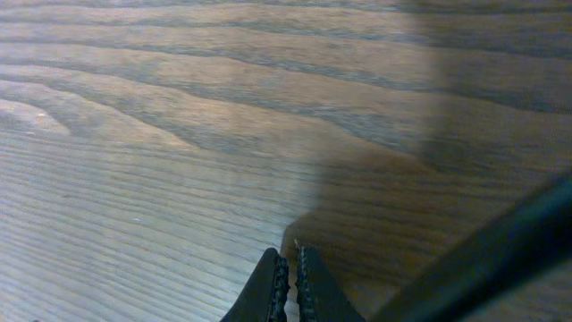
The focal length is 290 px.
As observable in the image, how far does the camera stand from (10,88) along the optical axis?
6.28 inches

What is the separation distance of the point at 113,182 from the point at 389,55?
12.4cm

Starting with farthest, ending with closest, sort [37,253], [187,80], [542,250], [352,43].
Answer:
1. [37,253]
2. [187,80]
3. [352,43]
4. [542,250]

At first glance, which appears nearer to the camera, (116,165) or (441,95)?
(441,95)

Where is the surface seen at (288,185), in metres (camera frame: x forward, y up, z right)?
(0.101, -0.008, 0.000)

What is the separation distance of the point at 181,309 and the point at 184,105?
3.19 inches

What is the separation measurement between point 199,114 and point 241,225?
0.154ft

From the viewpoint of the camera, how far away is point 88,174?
134 mm

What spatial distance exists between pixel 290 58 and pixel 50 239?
144mm

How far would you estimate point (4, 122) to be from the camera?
0.16 meters

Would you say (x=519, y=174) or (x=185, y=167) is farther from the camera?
(x=185, y=167)

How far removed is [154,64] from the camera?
0.411 ft

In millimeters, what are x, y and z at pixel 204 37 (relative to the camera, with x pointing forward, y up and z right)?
(117, 51, -34)

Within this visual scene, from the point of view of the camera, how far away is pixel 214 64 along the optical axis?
0.12 meters

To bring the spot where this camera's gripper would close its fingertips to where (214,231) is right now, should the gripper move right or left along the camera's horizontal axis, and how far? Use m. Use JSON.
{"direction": "left", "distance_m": 0.027}

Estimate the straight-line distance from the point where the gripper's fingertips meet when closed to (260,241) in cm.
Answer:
1.3

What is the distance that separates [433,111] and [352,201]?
0.121ft

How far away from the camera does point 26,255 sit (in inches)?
5.73

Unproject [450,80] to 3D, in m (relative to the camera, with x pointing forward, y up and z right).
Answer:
(0.086, 0.024, 0.049)

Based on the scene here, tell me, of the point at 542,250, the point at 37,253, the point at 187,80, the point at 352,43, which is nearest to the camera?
the point at 542,250

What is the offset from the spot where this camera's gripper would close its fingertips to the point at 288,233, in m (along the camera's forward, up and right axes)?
(0.005, 0.009, 0.001)

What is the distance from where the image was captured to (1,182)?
156 millimetres

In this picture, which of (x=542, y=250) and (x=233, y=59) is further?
(x=233, y=59)

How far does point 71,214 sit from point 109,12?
9.8 cm

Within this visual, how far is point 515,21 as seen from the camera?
0.08 meters

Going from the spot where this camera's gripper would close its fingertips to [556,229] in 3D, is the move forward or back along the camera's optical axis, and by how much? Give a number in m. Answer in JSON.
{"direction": "back", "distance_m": 0.019}

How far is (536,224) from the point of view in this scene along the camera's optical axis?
0.254 ft
